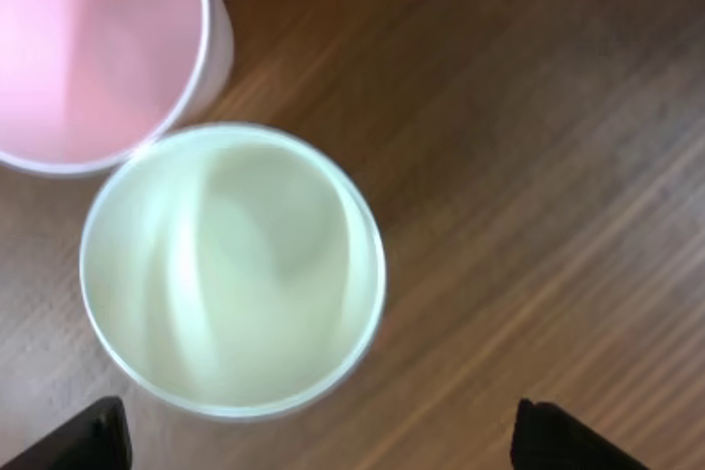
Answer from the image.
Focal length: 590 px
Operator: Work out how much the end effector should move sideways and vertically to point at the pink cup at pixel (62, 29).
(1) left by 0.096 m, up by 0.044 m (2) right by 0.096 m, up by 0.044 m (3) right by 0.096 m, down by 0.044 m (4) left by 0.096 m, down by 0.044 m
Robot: 1
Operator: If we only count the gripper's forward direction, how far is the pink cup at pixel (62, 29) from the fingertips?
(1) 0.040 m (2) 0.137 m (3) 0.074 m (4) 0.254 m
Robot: 2
